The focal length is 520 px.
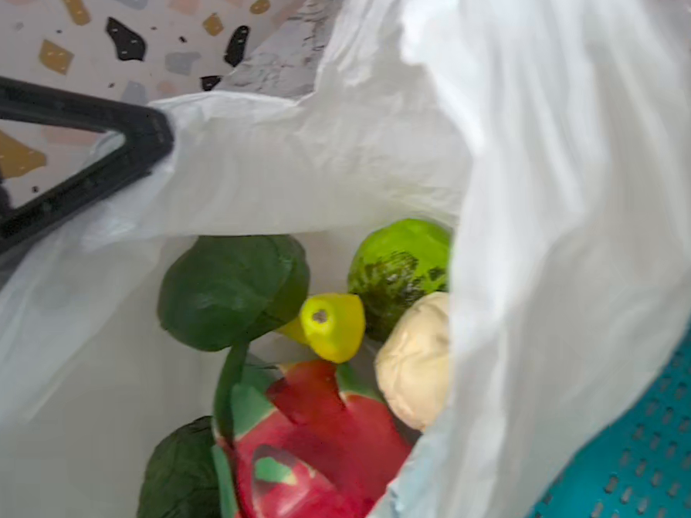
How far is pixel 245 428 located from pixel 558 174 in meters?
0.22

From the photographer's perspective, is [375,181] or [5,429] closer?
[5,429]

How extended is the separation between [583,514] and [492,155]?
0.789ft

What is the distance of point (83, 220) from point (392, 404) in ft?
0.47

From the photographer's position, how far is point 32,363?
21.8 cm

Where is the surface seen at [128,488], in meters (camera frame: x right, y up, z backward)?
(-0.101, -0.106, -0.279)

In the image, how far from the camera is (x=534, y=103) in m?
0.06

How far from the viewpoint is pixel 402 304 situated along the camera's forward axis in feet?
0.94

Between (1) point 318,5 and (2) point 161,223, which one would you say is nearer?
(2) point 161,223

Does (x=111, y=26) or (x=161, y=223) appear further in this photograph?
(x=111, y=26)

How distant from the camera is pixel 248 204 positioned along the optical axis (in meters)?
0.26

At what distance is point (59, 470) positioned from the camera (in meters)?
0.25

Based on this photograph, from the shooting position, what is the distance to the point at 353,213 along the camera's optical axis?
0.983ft

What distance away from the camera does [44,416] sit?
0.23 meters

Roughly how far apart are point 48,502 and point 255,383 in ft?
0.31

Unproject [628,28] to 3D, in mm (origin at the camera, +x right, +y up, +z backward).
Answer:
(35, 27, -59)

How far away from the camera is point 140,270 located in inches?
9.82

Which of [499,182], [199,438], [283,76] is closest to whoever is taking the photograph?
[499,182]

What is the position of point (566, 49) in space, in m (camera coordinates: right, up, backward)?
(0.027, 0.024, -0.062)

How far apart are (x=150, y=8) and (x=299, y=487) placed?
55.8 cm

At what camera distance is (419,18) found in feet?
0.27

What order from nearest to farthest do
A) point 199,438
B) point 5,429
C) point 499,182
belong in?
point 499,182 < point 5,429 < point 199,438

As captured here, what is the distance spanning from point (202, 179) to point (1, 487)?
130mm
